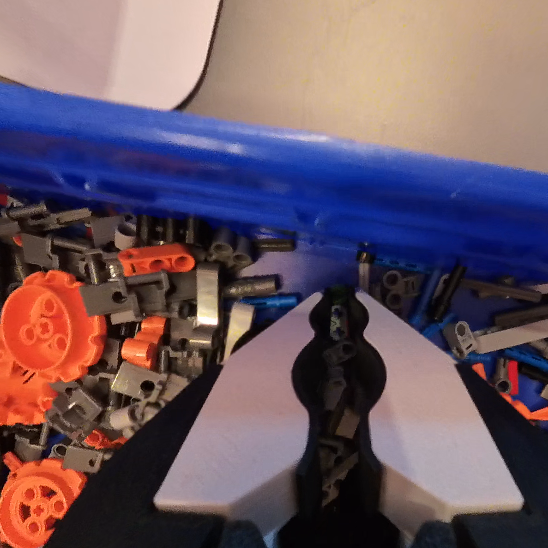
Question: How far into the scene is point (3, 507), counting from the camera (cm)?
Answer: 16.5

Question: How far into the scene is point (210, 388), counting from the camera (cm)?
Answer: 8.9

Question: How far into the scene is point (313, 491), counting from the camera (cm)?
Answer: 7.0

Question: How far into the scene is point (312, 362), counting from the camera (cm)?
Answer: 9.8

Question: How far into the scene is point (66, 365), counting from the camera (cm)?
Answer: 14.4

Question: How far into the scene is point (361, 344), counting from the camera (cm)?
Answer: 10.2

